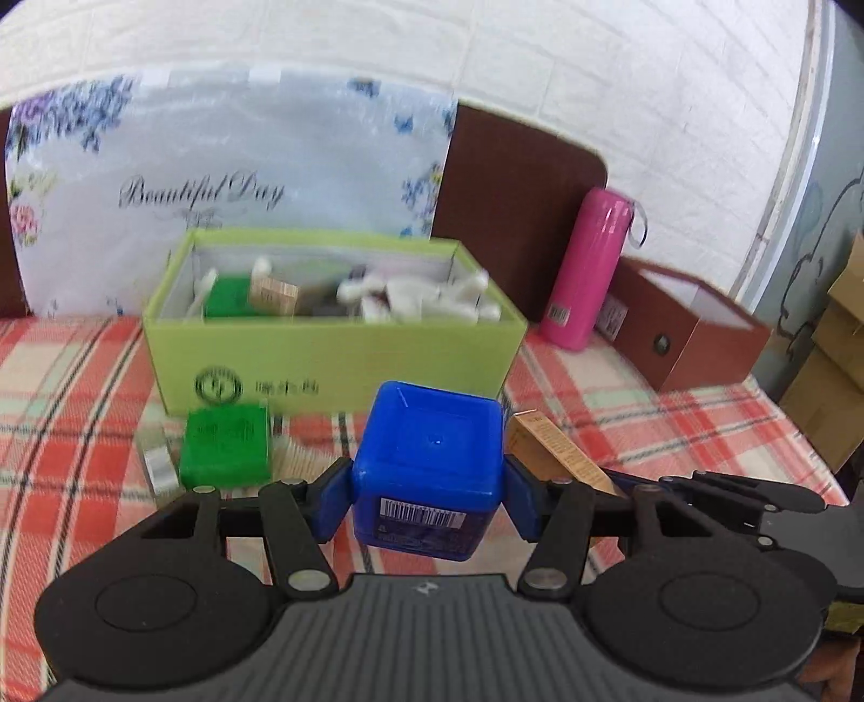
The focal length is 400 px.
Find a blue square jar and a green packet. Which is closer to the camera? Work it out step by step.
Blue square jar: pixel (432, 459), depth ≈ 13.0 cm
Green packet: pixel (228, 446), depth ≈ 23.0 cm
Compare the depths: 13.0 < 23.0
Closer: blue square jar
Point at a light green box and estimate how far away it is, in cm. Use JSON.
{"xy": [335, 356], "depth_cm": 26.8}
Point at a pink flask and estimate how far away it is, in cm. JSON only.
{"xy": [585, 269], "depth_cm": 42.2}
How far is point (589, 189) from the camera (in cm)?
42.6
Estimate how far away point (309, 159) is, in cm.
32.7
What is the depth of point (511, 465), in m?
0.130
